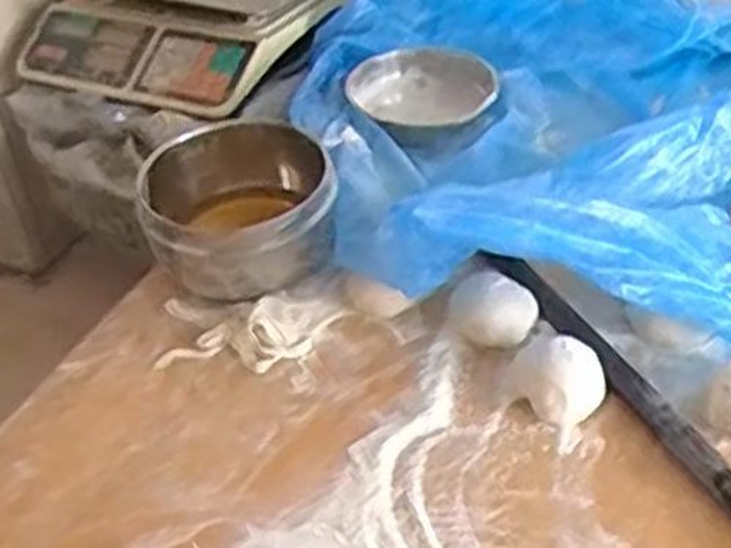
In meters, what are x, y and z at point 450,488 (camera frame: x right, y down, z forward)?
(0.056, 0.143, 0.671)

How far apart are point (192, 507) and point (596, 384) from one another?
29.1cm

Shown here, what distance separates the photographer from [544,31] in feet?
3.471

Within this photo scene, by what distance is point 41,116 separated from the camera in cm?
122.0

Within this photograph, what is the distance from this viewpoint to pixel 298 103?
997 mm

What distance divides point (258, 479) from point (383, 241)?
0.186 metres

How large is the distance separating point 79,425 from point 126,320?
10.3cm

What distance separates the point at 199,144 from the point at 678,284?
41.0 centimetres

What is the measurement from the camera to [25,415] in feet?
2.510

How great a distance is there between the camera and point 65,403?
2.537 feet

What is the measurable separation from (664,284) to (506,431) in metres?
0.148

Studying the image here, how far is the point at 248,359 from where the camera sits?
775mm

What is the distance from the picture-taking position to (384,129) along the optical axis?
959 mm

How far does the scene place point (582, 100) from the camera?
101.2cm

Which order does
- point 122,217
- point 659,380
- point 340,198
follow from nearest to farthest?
point 659,380 → point 340,198 → point 122,217

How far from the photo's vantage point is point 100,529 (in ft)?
2.228

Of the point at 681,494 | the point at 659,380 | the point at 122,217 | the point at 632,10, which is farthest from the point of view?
the point at 122,217

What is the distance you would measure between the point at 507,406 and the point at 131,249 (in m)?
0.694

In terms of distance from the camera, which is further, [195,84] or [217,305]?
[195,84]

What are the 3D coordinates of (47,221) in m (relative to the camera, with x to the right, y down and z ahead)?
(-0.389, -0.064, 1.249)

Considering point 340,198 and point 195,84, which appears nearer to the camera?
point 340,198

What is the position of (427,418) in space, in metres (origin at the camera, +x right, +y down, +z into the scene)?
(0.044, 0.102, 0.715)

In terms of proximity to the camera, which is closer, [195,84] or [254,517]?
[254,517]
